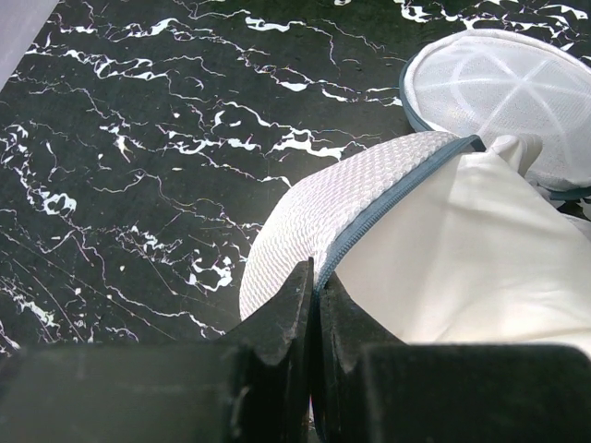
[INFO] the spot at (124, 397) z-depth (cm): 3.1
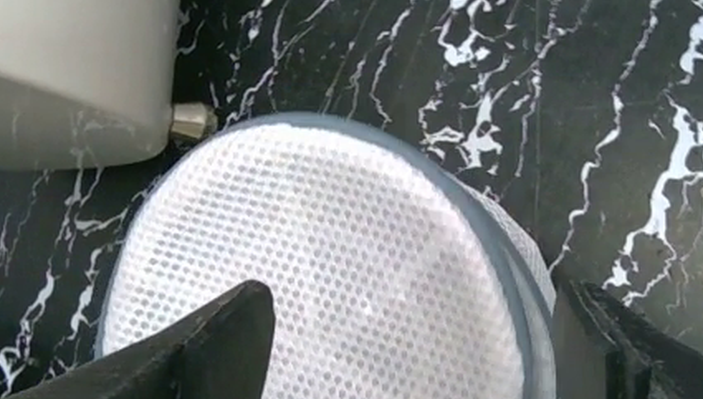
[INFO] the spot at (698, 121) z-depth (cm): 31.6
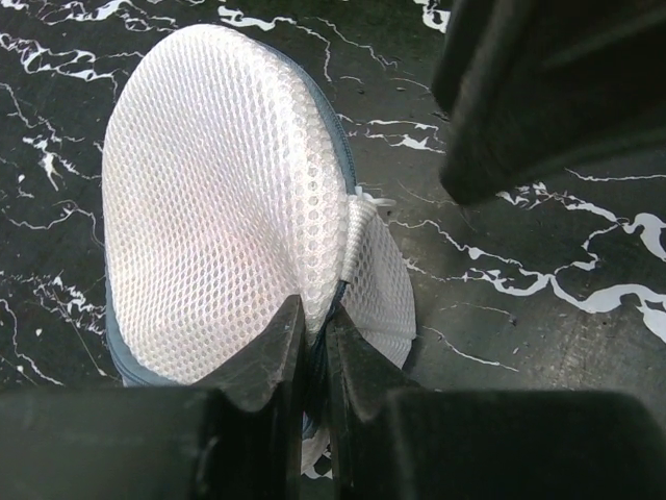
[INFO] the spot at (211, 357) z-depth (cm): 17.3
